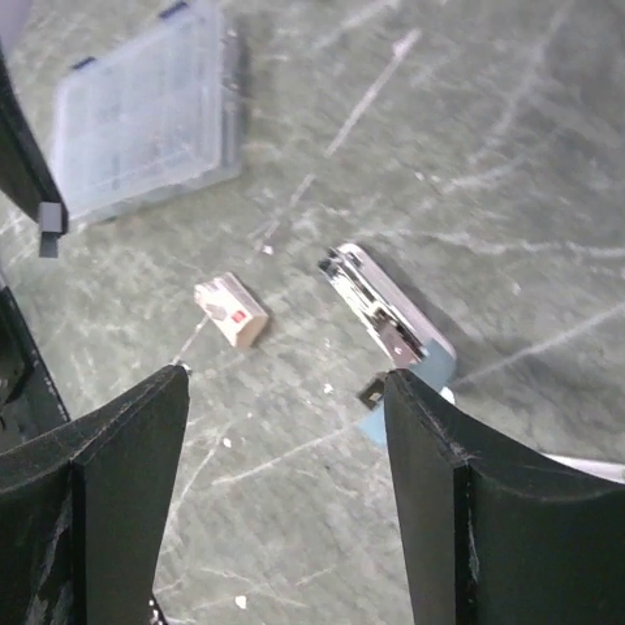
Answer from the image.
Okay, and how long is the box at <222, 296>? 5.5 cm, roughly.
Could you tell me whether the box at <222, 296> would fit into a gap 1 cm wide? No.
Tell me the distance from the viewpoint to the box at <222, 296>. It's about 40.4 cm away.
